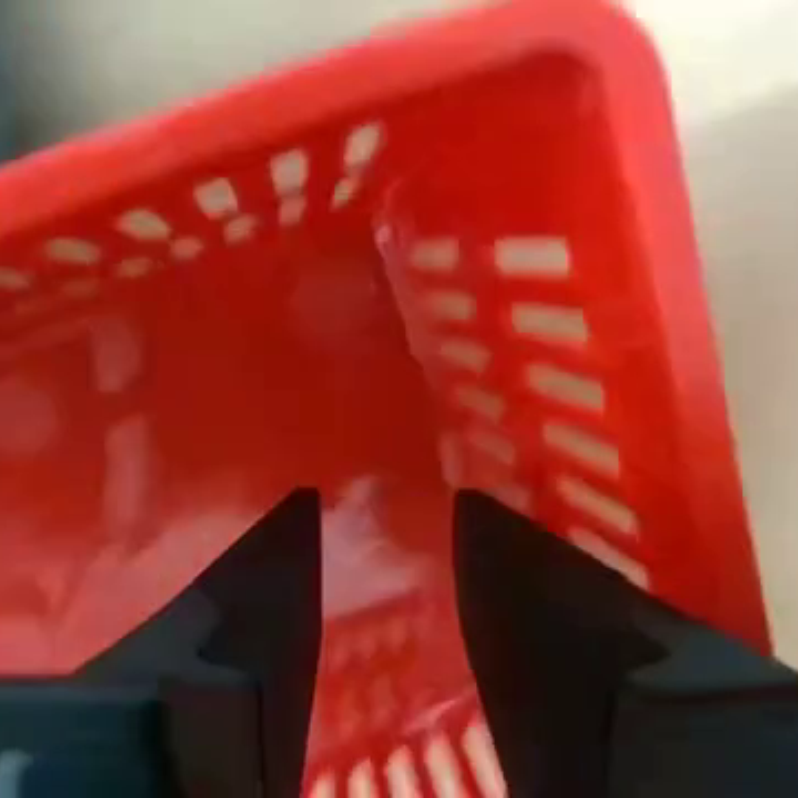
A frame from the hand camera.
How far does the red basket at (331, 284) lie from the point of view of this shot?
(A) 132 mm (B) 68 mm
A
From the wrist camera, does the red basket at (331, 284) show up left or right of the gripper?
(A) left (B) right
A
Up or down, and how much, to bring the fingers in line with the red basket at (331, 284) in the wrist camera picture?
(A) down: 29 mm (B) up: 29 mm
B
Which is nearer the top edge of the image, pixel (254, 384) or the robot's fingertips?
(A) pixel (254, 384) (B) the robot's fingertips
A
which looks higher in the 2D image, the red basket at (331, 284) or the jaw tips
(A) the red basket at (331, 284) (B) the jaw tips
A
